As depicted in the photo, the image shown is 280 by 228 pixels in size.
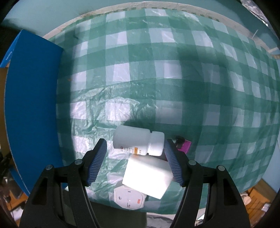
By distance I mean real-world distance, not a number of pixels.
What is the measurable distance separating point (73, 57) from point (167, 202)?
1.045 ft

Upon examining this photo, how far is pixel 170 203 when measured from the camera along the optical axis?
5.72 inches

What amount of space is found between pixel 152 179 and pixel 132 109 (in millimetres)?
92

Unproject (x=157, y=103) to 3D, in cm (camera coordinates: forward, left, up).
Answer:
(13.6, -2.8, 1.3)

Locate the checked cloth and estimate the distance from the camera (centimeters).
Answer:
(157,70), 13.2 centimeters

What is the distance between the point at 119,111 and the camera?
14.5 cm

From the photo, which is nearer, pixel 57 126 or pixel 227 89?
pixel 227 89

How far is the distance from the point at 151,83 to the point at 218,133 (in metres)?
0.124

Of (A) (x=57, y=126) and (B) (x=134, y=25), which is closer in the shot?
(B) (x=134, y=25)

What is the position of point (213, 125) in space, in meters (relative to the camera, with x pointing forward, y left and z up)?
(0.126, -0.112, -0.017)

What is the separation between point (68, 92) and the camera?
156 mm

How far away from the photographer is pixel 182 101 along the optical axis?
0.430 ft

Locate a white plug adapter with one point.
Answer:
(129, 200)

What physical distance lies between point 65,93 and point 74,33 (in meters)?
0.125

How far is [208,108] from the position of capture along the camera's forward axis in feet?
0.411

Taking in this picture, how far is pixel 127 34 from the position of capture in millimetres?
133

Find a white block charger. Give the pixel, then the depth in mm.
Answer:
(148,177), 110 mm

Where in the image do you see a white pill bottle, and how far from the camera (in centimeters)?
(138, 143), 11.3 centimeters

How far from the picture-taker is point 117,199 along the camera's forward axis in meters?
0.140

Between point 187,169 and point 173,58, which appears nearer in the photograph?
point 187,169

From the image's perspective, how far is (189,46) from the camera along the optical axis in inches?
4.76
